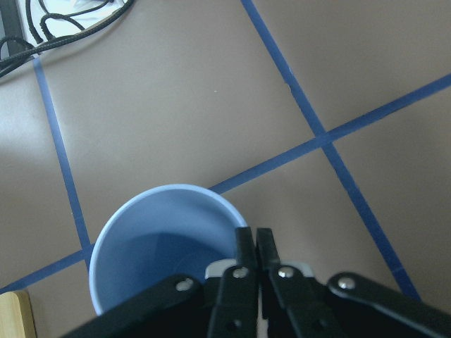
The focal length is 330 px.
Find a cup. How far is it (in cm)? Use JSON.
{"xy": [173, 229], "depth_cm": 21.7}
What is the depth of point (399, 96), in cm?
27.4
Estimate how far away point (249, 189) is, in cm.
28.5
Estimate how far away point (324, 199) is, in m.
0.269
